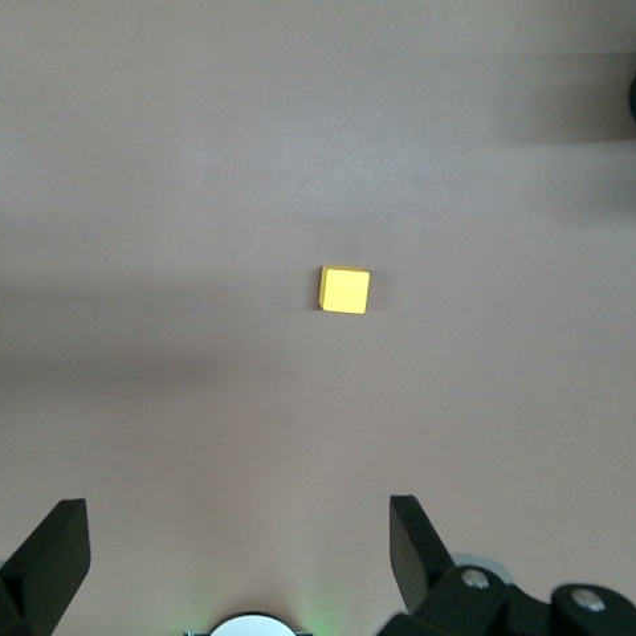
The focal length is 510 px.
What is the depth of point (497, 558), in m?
0.741
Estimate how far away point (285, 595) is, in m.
0.750
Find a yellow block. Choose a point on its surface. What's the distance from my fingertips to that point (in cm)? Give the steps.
Where the fingertips would meet: pixel (239, 506), depth ≈ 16.4 cm
Yellow block: pixel (345, 285), depth ≈ 60.1 cm
Ahead = object depth − fingertip depth = 60.1 − 16.4 = 43.7 cm
Right of the fingertips ≈ 9.4 cm
Down from the fingertips ≈ -10.0 cm
Distance = √(ahead² + right² + down²) = √(43.7² + 9.4² + (-10.0)²) = 45.8 cm
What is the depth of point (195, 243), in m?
0.638
